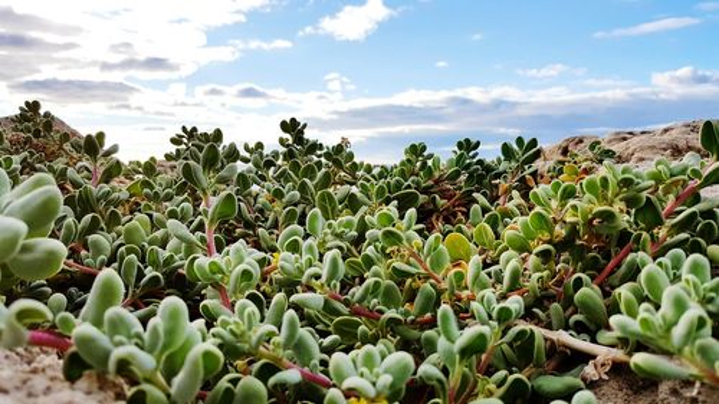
Q: Could you tell me the width of the branch located at (x=581, y=344) in cm? Return JSON.
A: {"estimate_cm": 0.5}
Q: How broad is the plant stem located at (x=213, y=253) in cm? Return JSON.
A: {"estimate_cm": 0.5}
Q: please estimate depth for the branch located at (x=581, y=344)
Use cm. Return JSON.
A: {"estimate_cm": 49.2}
Q: closest to cam between the green leaf located at (x=38, y=259) and the plant stem located at (x=213, y=253)? Return JSON.
A: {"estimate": "green leaf"}
